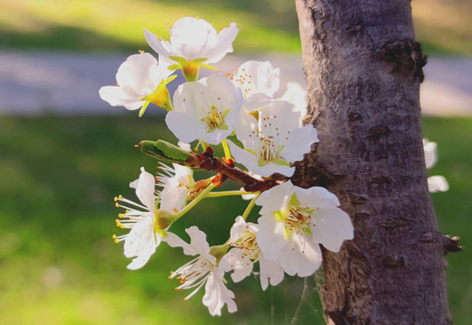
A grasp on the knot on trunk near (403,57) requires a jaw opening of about 1 cm.
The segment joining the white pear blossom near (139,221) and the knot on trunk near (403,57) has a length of 8 cm.
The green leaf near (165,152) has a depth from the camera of 19 cm.
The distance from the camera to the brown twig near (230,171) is 21 cm.
